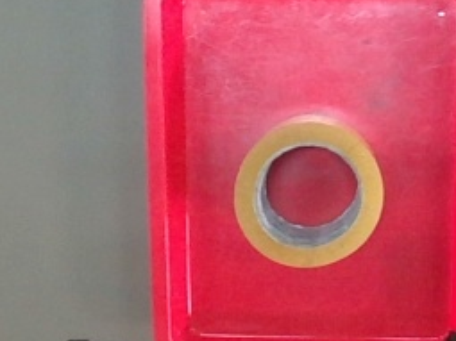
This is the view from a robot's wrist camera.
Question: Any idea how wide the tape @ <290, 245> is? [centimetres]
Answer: Something like 11.1 cm.

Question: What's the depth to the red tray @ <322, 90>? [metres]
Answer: Somewhere near 0.553 m.

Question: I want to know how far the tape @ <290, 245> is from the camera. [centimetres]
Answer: Roughly 52.4 cm from the viewpoint.

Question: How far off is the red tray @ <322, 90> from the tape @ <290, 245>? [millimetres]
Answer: Straight line: 125 mm.

